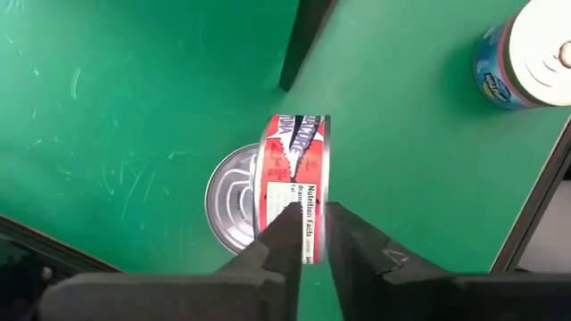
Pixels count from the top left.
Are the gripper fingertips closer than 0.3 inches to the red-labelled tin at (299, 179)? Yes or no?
no

